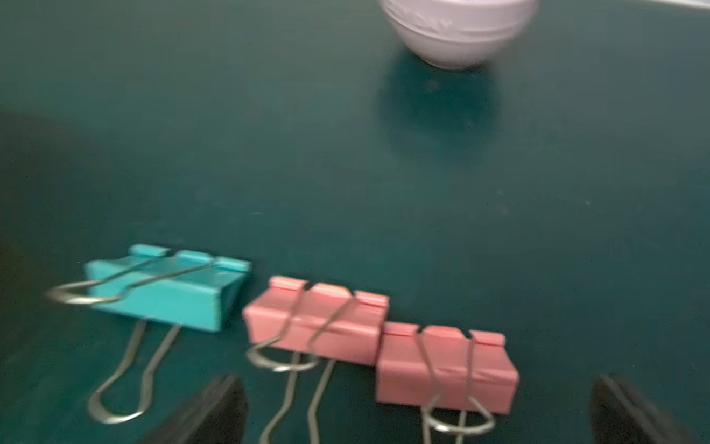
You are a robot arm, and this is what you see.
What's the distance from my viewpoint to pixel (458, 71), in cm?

roughly 26.2 centimetres

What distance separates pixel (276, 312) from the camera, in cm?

roughly 14.9 centimetres

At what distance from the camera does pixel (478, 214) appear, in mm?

roughly 193 millimetres

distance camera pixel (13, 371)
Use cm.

roughly 16.1 centimetres

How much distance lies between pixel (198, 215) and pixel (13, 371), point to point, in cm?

roughly 8.1 centimetres

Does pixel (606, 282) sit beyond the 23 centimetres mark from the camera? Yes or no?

no

